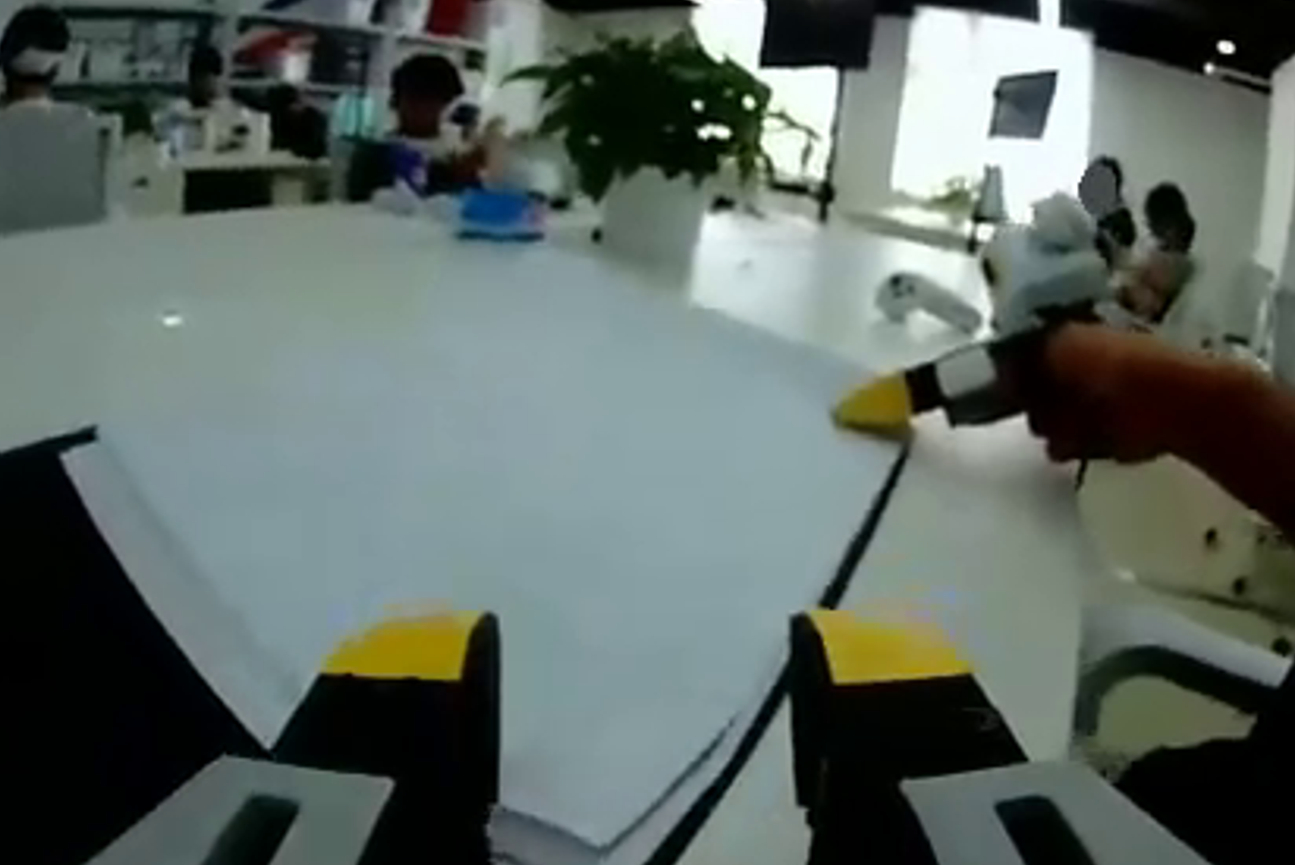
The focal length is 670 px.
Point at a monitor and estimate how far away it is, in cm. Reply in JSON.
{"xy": [815, 14], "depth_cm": 204.5}
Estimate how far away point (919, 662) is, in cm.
8.8
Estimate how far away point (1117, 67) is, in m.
3.885
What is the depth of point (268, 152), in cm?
279.4
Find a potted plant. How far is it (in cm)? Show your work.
Location: (649, 114)
Edges: (581, 188), (714, 58)
Apparent span = √((714 - 581)² + (188 - 58)²) = 186 px
Real span ≈ 22.9 cm
Depth = focal length · real span / apparent span = 670 · 22.9 / 186 = 82.5 cm
